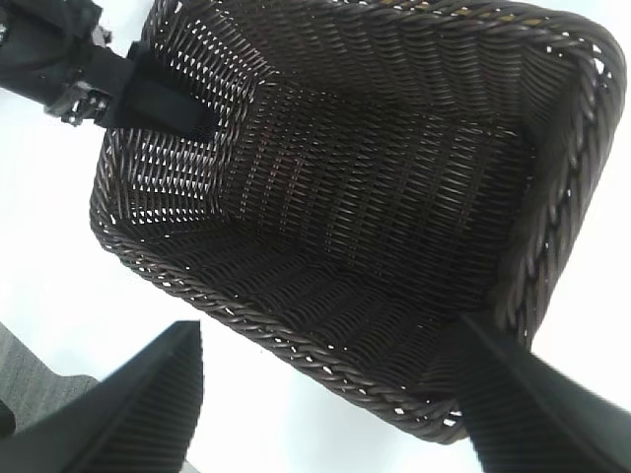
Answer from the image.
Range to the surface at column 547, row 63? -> 22.6 centimetres.
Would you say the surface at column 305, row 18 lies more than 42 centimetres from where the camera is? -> No.
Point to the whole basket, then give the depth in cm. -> column 325, row 187, 36.4 centimetres
